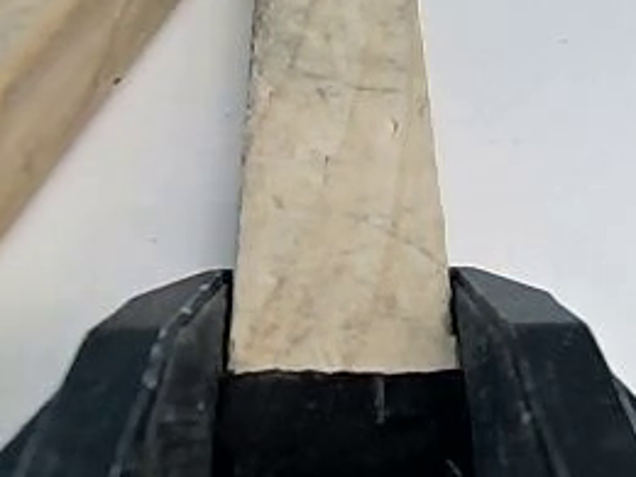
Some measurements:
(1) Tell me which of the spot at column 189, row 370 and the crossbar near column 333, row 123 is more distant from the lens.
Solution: the crossbar near column 333, row 123
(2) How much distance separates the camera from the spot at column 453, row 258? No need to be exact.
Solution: 0.12 m
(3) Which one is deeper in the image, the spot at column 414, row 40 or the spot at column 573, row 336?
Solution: the spot at column 414, row 40
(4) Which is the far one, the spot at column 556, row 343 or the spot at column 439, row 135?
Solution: the spot at column 439, row 135
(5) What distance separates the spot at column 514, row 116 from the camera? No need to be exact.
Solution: 0.13 m
